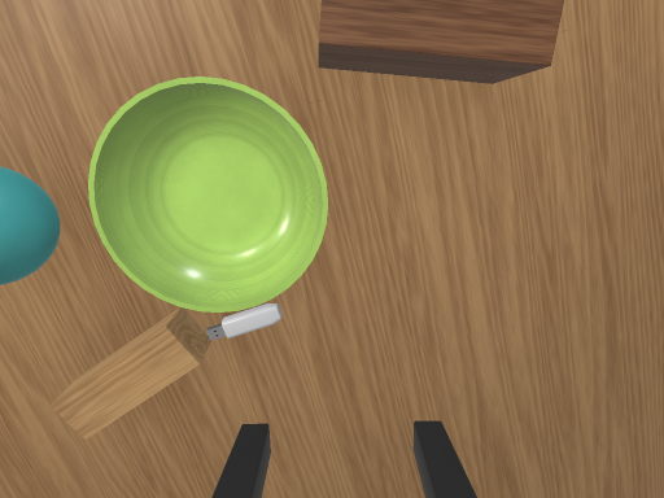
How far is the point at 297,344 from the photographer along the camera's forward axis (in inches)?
11.14

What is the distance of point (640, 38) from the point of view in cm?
23.8

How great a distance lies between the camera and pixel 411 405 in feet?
0.984

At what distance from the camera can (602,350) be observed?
29.3cm

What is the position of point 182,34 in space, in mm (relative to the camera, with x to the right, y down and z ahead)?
(-85, -122, 228)

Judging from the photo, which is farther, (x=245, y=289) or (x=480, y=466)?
(x=480, y=466)

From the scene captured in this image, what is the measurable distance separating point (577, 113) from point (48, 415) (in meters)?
0.415

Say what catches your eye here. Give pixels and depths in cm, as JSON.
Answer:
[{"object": "block", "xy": [132, 374], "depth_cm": 25.1}, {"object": "bowl", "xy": [208, 195], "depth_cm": 24.9}, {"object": "plug", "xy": [245, 322], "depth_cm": 26.5}]

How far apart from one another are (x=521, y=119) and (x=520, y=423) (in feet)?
0.735

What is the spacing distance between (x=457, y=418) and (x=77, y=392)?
0.264m

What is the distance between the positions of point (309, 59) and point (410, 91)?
0.063 metres

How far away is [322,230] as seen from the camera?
224 millimetres

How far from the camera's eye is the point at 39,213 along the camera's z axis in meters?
0.215

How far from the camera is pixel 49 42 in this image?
22.7 cm

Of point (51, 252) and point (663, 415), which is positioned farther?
point (663, 415)

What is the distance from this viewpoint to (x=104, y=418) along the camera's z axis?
10.17 inches

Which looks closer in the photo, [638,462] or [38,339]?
[38,339]

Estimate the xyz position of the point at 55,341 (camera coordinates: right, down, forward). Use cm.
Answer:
(-19.1, 6.4, 27.6)
